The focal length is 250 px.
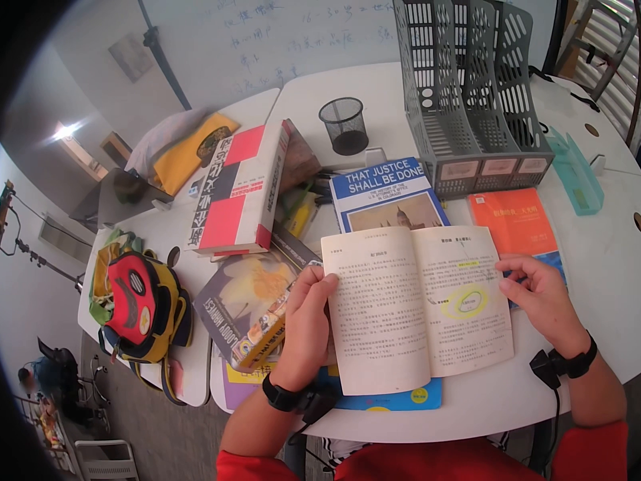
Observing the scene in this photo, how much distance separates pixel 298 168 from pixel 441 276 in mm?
310

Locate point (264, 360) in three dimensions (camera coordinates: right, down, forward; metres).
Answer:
(-0.096, 0.190, 0.354)

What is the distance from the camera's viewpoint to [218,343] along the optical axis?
1.115ft

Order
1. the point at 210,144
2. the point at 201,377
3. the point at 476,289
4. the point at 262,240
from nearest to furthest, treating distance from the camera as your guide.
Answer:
the point at 476,289, the point at 262,240, the point at 201,377, the point at 210,144

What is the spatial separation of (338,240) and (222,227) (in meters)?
0.203

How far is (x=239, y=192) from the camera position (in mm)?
409

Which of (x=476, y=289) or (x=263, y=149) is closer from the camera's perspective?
(x=476, y=289)

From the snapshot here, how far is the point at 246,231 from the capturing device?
36.2 centimetres

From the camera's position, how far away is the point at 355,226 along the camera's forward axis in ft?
1.259

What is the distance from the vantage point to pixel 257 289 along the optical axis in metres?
0.363

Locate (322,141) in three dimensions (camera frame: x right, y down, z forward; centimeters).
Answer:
(-0.1, -22.9, 53.7)

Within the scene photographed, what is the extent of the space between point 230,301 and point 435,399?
0.339m

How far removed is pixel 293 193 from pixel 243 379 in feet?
1.207

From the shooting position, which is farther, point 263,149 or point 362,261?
point 263,149

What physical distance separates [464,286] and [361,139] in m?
0.369

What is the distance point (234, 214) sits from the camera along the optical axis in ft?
1.270

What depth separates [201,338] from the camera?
16.97 inches

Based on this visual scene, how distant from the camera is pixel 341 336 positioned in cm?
28.1

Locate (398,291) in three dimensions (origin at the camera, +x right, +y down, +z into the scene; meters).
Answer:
(0.091, 0.061, 0.277)

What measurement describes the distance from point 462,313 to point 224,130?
65.4cm

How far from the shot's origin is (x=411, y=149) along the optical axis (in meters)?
0.464

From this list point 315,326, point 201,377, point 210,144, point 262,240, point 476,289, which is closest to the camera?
point 315,326

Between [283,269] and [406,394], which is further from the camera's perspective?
[283,269]
